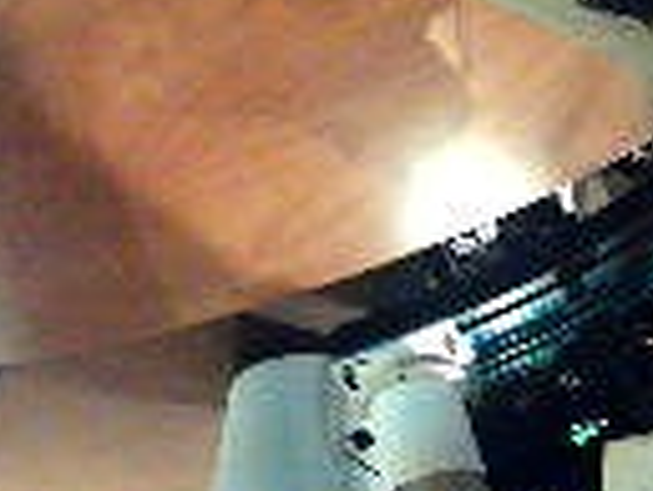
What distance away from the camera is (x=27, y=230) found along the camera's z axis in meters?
0.229

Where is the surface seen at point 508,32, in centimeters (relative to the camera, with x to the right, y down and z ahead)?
(11.3, -11.6, 19.6)

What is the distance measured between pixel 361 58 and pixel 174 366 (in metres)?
1.438

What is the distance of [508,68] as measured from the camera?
0.208 metres

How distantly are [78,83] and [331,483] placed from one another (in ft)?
3.292

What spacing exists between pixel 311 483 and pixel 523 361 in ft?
2.219

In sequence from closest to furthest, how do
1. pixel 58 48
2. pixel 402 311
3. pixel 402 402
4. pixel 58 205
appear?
pixel 58 48, pixel 58 205, pixel 402 402, pixel 402 311

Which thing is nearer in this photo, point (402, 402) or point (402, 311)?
point (402, 402)

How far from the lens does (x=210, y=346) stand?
1318 millimetres

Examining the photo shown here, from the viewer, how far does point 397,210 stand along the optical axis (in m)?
0.248

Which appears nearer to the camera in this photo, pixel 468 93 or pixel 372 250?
pixel 468 93

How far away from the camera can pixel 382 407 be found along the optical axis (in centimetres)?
37.9

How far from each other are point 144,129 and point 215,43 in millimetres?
68

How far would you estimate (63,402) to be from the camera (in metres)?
1.503

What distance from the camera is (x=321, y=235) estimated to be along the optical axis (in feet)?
0.828

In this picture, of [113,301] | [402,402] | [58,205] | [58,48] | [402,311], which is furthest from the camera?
[402,311]

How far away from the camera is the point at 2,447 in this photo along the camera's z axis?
184.1 cm

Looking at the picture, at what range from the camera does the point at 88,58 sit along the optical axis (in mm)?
173

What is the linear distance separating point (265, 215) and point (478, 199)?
0.140m

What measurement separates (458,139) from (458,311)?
0.653 feet

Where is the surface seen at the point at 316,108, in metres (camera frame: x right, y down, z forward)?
(-0.003, -0.077, 0.208)

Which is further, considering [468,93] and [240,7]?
[468,93]

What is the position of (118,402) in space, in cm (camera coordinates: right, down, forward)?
(-88.5, 74.9, 149.5)
